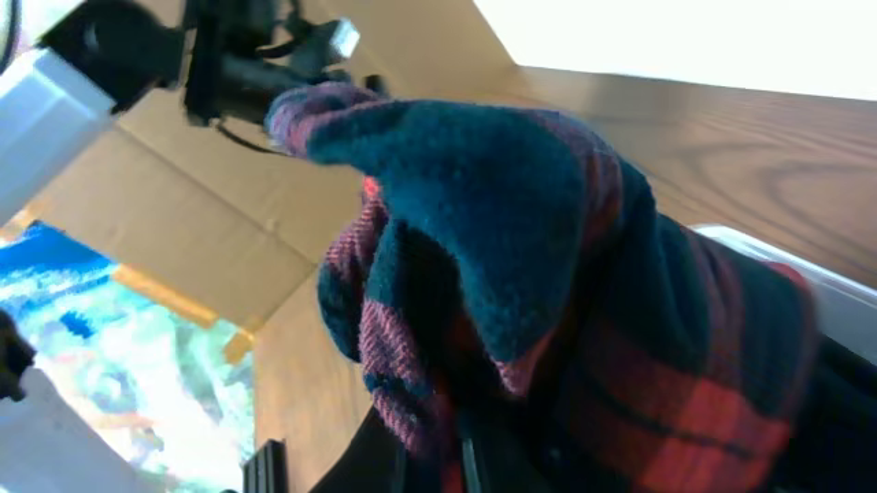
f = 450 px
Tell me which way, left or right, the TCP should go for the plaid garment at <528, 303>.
Right
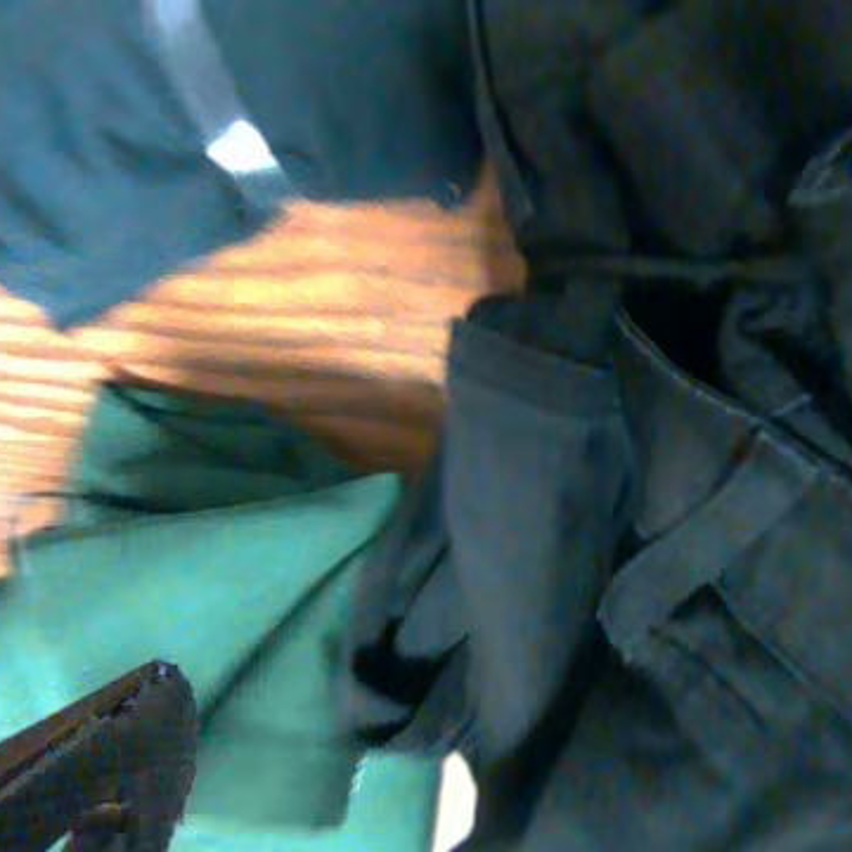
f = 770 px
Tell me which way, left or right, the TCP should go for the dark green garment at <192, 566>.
Left
